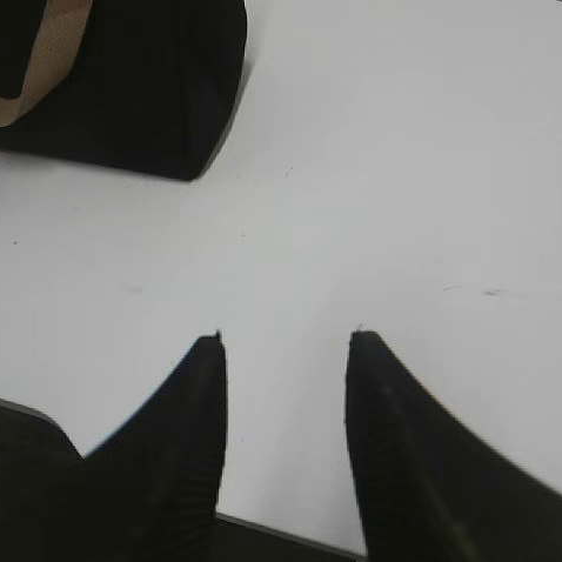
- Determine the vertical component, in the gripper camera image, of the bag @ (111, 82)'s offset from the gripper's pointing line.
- Up 24 millimeters.
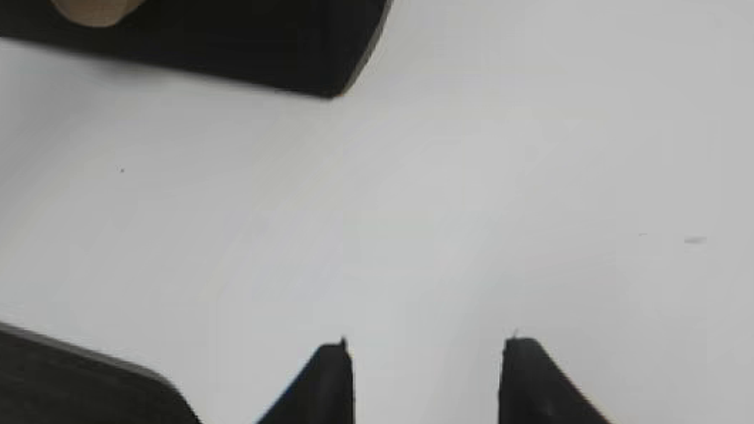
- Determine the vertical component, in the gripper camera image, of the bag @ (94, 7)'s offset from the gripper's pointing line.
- Up 37 millimeters.
